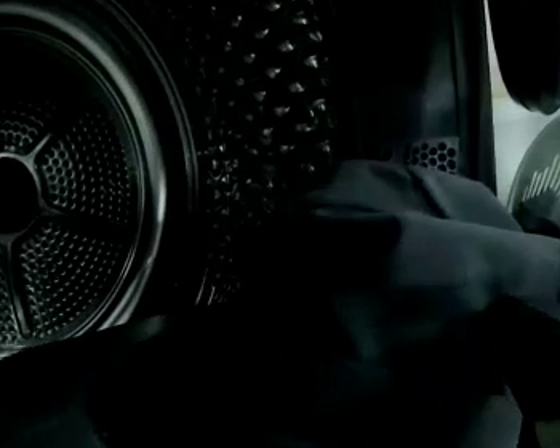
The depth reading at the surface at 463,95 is 9.7 cm.
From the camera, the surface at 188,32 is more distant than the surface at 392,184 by 18.1 cm.
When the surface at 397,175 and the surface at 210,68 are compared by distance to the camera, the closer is the surface at 397,175.
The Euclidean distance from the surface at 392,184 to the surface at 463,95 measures 7.0 cm.
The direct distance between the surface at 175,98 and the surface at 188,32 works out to 12.0 cm.
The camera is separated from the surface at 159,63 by 35.6 cm.
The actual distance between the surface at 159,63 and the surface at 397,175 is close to 42.8 cm.
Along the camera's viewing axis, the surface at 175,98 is 39.4 cm out.
